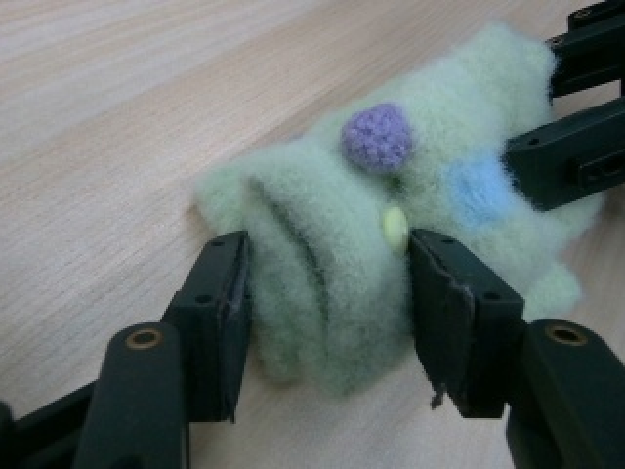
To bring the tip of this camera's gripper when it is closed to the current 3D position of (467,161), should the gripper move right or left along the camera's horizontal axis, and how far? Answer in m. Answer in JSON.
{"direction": "right", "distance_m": 0.031}

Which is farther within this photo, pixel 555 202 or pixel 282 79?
pixel 282 79

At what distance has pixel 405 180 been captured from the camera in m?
0.10

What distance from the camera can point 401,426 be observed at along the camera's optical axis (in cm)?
11.4

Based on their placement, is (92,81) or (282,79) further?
(282,79)

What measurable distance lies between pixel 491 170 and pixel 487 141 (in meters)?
0.01

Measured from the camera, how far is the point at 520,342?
0.07m

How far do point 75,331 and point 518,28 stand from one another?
0.26 metres

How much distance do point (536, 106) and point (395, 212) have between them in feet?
0.24

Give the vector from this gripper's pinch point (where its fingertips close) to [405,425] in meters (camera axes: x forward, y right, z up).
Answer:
(0.002, 0.019, -0.045)

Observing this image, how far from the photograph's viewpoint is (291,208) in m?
0.09

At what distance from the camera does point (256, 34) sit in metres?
0.16

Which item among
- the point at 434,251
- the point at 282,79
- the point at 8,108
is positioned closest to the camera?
the point at 434,251

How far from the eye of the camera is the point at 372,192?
0.319 ft

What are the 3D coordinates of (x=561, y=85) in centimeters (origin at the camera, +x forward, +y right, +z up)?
(16.3, 9.4, 5.7)

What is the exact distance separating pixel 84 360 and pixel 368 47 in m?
0.16

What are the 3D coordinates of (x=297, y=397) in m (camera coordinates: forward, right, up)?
(0.104, -0.004, -0.040)

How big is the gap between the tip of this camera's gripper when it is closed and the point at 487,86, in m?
0.07

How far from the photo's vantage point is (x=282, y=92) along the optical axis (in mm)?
149

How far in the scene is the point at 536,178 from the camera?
0.342 ft

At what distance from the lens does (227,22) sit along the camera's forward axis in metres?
0.15

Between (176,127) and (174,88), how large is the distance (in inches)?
0.61

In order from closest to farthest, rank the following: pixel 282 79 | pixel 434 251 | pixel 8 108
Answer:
pixel 434 251
pixel 8 108
pixel 282 79

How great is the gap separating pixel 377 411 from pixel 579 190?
76mm

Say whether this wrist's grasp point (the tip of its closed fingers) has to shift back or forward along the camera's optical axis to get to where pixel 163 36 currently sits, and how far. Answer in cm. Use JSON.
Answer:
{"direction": "forward", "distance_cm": 2.7}

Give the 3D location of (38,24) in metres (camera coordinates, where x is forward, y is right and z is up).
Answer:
(0.122, -0.082, 0.063)

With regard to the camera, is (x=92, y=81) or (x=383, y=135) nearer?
(x=383, y=135)
